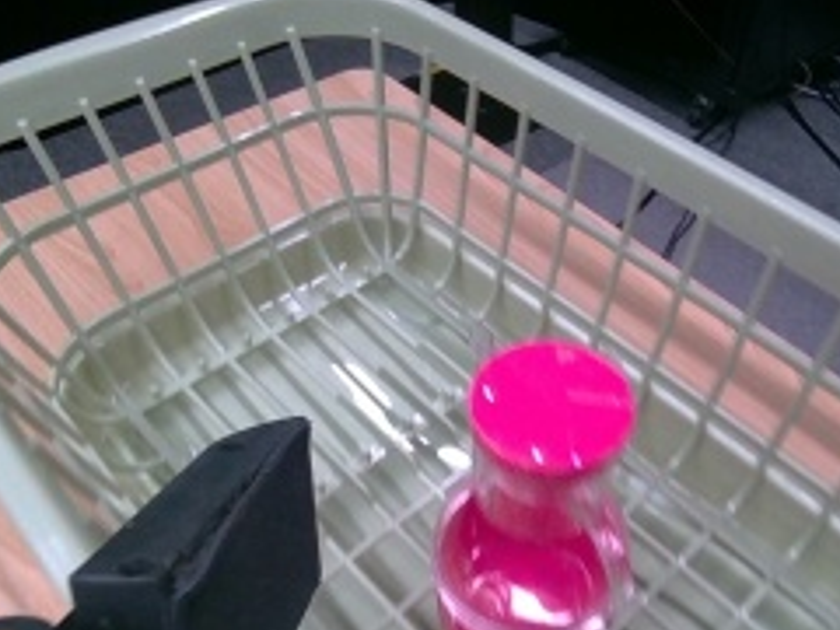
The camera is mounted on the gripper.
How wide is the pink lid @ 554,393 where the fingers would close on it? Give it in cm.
Something like 4.1 centimetres.
